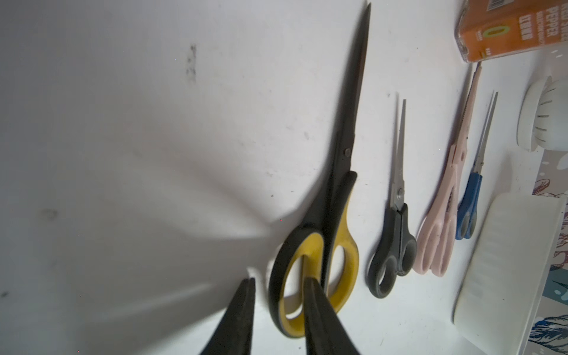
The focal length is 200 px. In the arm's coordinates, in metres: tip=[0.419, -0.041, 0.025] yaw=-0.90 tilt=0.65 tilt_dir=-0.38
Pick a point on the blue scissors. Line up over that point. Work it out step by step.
Blue scissors: pixel (468, 206)
Spot straight below the gripper: (280, 286)
Offset right in the picture ≈ 0.268 m
Offset up in the picture ≈ -0.011 m, after correcting for the viewing angle (in raw pixels, the point is above the landing spot)
Picture right, in the arm's axes = (cos(yaw), sin(yaw)) = (cos(-0.90), sin(-0.90)) = (0.622, -0.783)
Picture up, in the arm's axes = (-sin(yaw), cos(yaw)) = (0.783, 0.622)
Move = offset right × picture right + offset up × picture up = 0.268 × (0.622, -0.783) + (-0.011) × (0.783, 0.622) = (0.158, -0.217) m
New position = tip + move = (0.419, -0.041) + (0.158, -0.217) = (0.577, -0.258) m
Length of the move = √(0.158² + (-0.217)²) = 0.268 m
Lined up before moving (within 0.02 m)? 0.268 ≥ 0.02, so no
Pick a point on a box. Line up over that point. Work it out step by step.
Box: pixel (501, 27)
Spot straight below the gripper: (280, 286)
Offset right in the picture ≈ 0.180 m
Offset up in the picture ≈ 0.141 m
Picture right, in the arm's axes = (cos(yaw), sin(yaw)) = (cos(-0.90), sin(-0.90)) = (0.622, -0.783)
Picture up, in the arm's axes = (-sin(yaw), cos(yaw)) = (0.783, 0.622)
Move = offset right × picture right + offset up × picture up = 0.180 × (0.622, -0.783) + 0.141 × (0.783, 0.622) = (0.222, -0.053) m
New position = tip + move = (0.419, -0.041) + (0.222, -0.053) = (0.641, -0.094) m
Length of the move = √(0.222² + (-0.053)²) = 0.228 m
Lined up before moving (within 0.02 m)? 0.228 ≥ 0.02, so no
